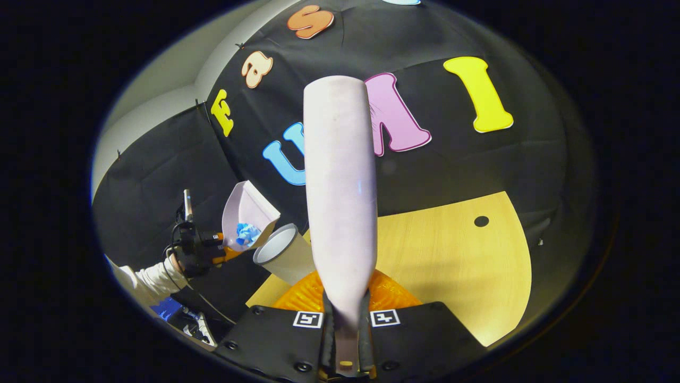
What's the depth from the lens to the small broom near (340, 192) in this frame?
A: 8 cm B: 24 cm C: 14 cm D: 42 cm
A: 8 cm
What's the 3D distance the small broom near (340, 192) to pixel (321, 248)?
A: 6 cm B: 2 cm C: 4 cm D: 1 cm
C: 4 cm
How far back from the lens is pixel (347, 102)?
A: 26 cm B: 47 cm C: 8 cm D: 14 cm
C: 8 cm
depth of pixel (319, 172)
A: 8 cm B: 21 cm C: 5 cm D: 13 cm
A: 8 cm
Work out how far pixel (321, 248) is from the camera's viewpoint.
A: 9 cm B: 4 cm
A: 9 cm
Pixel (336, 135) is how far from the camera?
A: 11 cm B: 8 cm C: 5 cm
B: 8 cm
